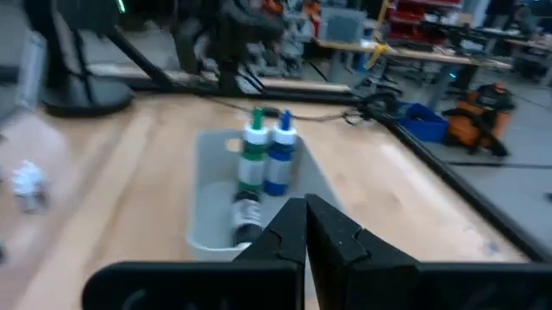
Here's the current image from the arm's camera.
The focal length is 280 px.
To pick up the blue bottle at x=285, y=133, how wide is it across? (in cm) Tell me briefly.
That'd be about 3.0 centimetres.
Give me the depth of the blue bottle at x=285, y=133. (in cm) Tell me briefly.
About 33.3 centimetres.
